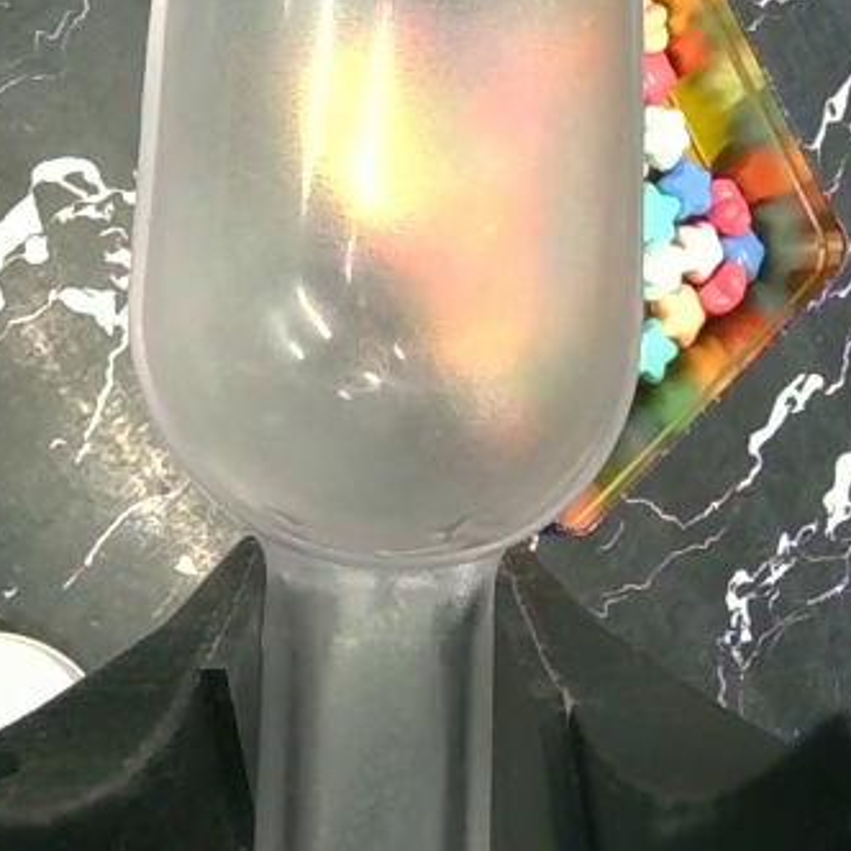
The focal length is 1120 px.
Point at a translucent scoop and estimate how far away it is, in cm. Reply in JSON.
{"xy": [390, 155], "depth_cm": 12.3}
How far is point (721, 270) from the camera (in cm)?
43.4
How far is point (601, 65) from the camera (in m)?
0.13
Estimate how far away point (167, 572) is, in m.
0.35
